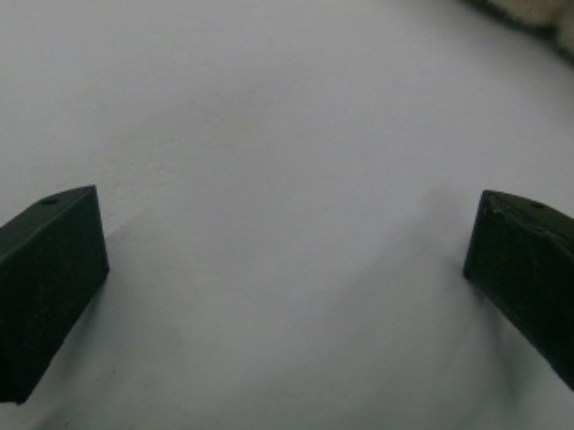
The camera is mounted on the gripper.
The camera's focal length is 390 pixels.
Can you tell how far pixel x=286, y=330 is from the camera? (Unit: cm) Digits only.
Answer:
9.4
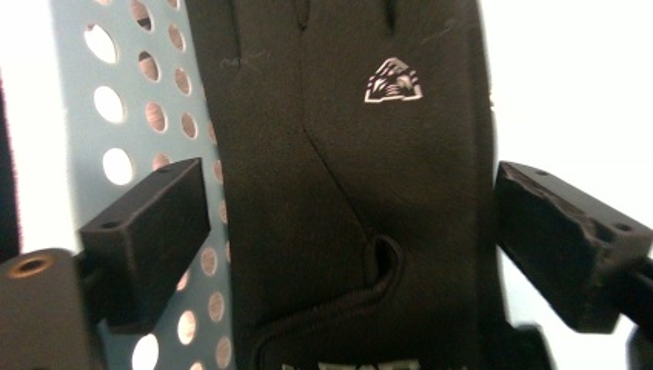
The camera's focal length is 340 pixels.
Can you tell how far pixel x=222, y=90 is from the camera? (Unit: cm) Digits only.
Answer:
12.1
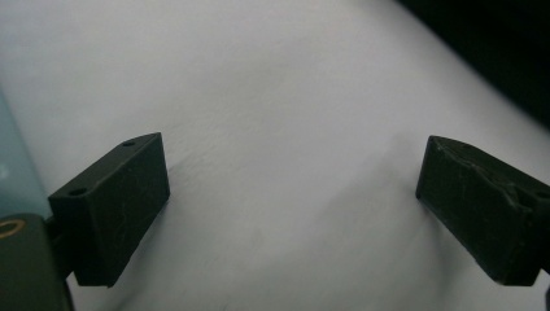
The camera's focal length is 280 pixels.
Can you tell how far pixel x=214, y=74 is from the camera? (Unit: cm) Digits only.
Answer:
12.2
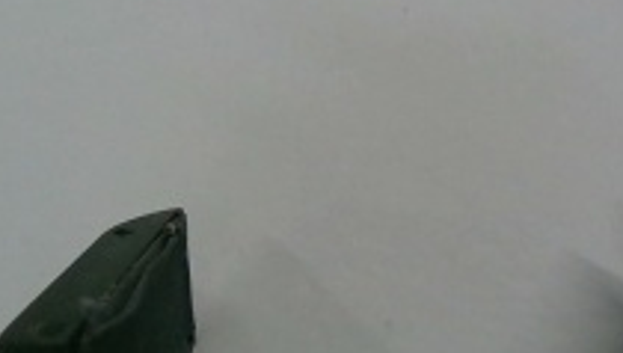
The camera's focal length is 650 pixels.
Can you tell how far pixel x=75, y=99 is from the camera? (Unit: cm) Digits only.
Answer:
13.5
